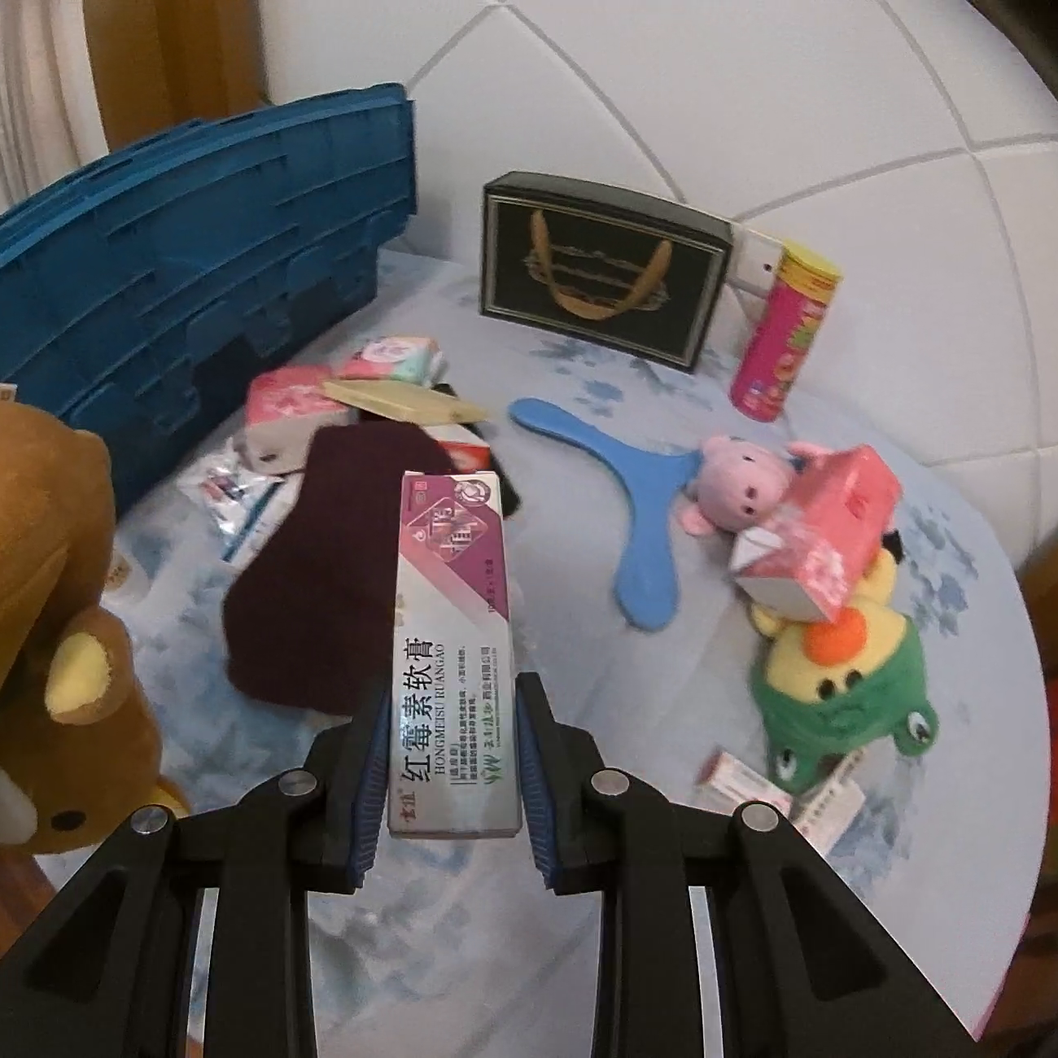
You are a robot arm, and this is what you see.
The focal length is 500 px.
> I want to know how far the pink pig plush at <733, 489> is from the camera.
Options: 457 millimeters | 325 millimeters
325 millimeters
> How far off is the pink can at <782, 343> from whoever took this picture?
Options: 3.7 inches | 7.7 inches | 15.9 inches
15.9 inches
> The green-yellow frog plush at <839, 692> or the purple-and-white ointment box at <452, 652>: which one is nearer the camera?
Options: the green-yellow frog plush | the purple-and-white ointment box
the purple-and-white ointment box
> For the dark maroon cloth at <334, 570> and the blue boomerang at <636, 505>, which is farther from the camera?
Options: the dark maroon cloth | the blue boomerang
the blue boomerang
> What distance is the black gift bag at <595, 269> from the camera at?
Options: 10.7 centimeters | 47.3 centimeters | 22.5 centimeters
47.3 centimeters
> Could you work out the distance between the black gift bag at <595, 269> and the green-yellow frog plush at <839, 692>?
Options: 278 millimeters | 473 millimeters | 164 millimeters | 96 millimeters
473 millimeters
